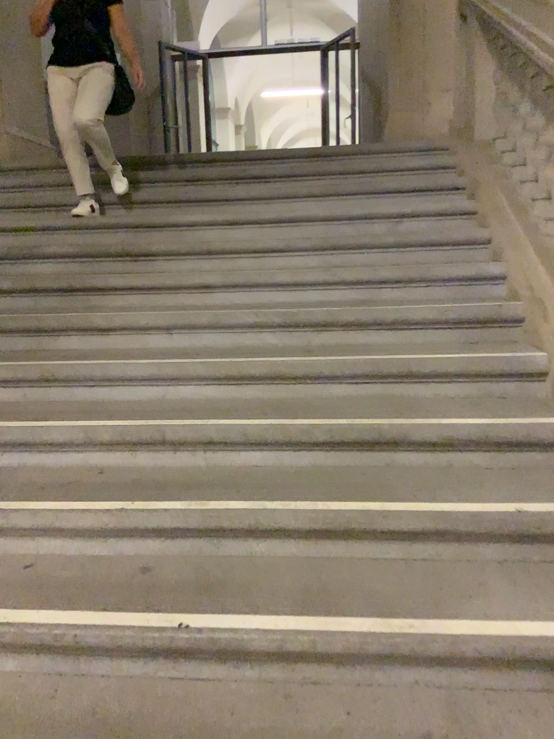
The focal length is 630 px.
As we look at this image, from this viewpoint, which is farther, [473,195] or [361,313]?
[473,195]

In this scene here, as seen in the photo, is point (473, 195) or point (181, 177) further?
point (181, 177)

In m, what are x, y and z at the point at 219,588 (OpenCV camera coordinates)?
(-0.15, 0.57, 1.64)

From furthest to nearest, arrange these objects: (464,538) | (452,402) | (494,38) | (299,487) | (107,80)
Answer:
1. (107,80)
2. (494,38)
3. (452,402)
4. (299,487)
5. (464,538)

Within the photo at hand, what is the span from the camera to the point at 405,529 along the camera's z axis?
1.73 m

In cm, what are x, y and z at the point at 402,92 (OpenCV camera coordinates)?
(87, -192, 434)

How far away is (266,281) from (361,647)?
187 cm

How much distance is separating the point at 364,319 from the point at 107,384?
106 cm

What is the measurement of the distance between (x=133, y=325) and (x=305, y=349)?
0.78 m

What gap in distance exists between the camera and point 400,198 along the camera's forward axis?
3.67m

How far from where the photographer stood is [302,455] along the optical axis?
2022mm

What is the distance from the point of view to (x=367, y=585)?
5.28 feet

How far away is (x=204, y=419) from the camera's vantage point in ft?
7.16

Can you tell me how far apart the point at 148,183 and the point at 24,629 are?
309cm

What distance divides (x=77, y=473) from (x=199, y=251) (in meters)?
1.55

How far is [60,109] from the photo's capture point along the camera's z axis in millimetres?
3450

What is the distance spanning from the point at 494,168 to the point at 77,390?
7.96ft

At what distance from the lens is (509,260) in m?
2.72

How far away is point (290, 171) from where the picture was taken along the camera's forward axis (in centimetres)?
406

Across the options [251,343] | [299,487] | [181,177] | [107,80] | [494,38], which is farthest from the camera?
[181,177]

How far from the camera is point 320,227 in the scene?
11.3ft

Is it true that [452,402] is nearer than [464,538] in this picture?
No

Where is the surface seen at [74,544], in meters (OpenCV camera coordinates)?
(-0.58, 0.50, 1.82)
